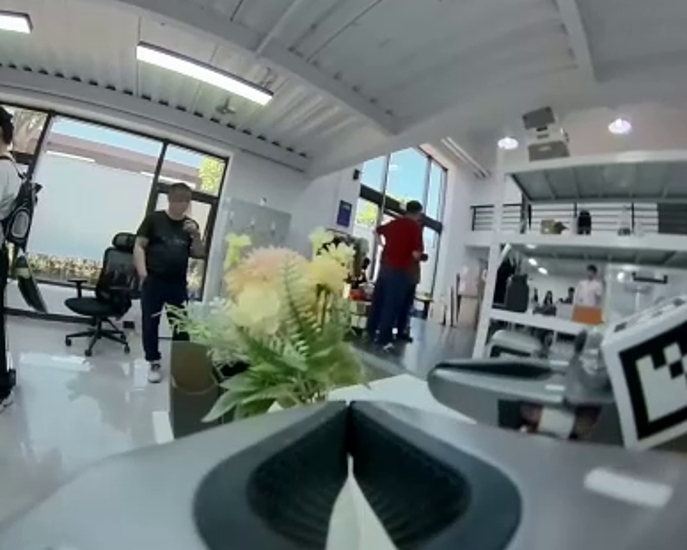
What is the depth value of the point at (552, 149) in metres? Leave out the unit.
1.31
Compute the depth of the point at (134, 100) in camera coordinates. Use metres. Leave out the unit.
2.44
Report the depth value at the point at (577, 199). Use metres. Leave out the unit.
1.48
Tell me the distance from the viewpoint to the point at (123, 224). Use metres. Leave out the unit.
2.94
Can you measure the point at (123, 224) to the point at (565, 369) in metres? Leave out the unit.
4.22
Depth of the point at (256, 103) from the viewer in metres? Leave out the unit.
2.67
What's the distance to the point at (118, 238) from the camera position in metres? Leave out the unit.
2.40
